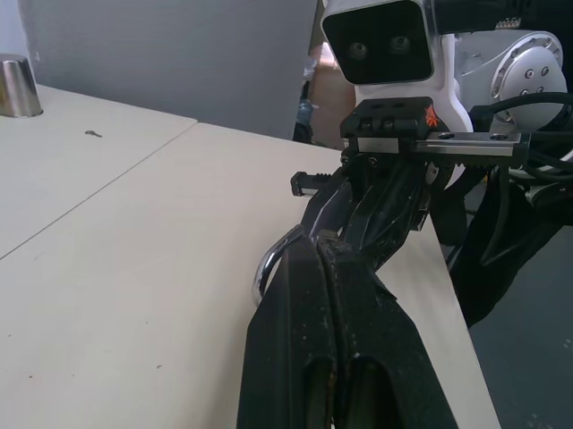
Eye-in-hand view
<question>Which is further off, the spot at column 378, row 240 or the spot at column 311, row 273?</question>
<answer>the spot at column 378, row 240</answer>
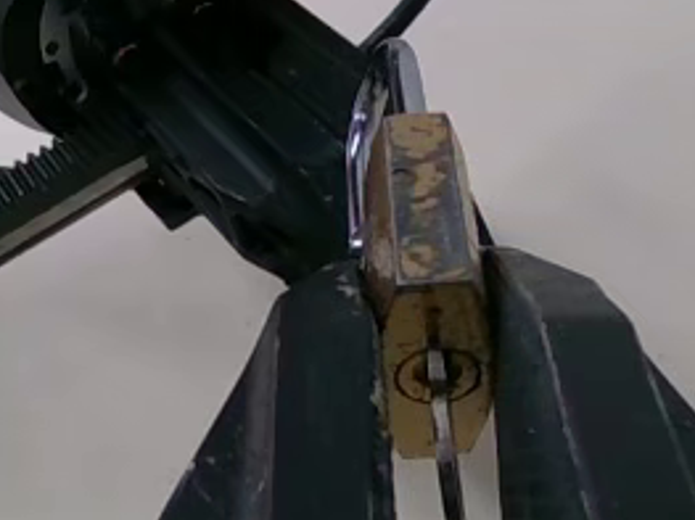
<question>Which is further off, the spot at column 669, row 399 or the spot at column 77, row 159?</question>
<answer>the spot at column 77, row 159</answer>
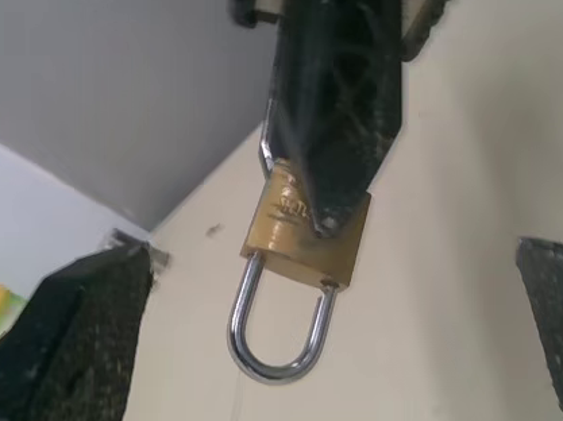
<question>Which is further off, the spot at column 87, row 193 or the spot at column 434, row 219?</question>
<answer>the spot at column 87, row 193</answer>
